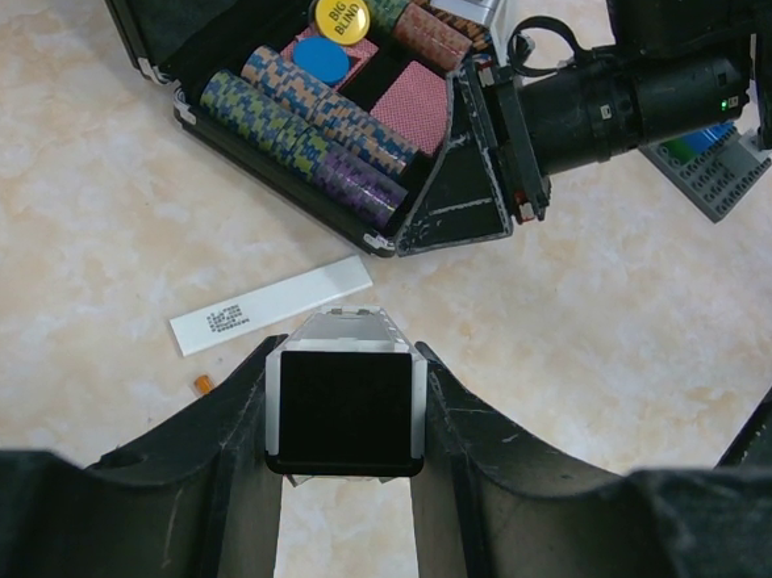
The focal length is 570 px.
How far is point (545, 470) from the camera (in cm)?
6.9
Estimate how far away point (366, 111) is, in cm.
49.2
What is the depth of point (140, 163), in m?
0.44
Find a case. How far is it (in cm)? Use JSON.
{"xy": [197, 13], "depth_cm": 44.1}
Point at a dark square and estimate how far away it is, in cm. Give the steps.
Position in the image: (345, 388)
Endpoints: (280, 412), (410, 415)
Apparent span = √((410 - 280)² + (415 - 412)²) = 130 px
Real span ≈ 2.4 cm
Depth = focal length × real span / apparent span = 570 × 2.4 / 130 = 10.5 cm
